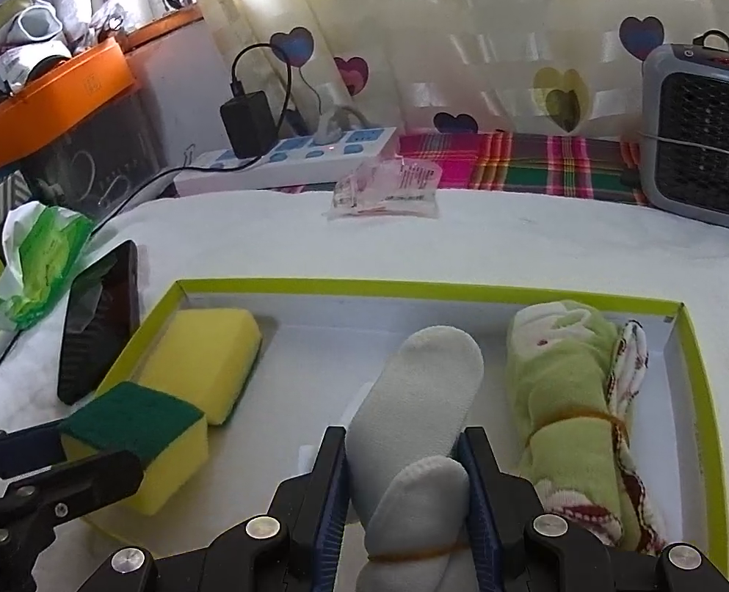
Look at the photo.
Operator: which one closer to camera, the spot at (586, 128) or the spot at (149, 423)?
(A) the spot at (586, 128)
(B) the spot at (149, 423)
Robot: (B) the spot at (149, 423)
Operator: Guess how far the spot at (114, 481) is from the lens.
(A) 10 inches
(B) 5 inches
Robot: (B) 5 inches
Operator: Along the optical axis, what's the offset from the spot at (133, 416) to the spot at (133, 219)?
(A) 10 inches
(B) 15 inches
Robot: (A) 10 inches
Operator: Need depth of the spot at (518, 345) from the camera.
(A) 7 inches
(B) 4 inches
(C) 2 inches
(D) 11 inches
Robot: (A) 7 inches
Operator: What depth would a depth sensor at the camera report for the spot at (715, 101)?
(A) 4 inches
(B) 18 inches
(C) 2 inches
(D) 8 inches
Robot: (D) 8 inches
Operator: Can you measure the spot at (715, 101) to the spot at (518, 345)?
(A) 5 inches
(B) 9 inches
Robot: (B) 9 inches
